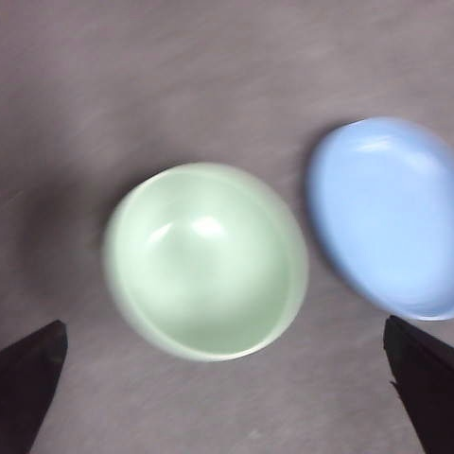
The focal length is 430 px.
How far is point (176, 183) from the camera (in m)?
0.319
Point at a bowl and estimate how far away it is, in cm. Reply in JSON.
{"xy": [206, 260], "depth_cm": 34.6}
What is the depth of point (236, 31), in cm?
43.9
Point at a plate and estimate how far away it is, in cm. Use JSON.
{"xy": [403, 218], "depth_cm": 41.9}
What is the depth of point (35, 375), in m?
0.105
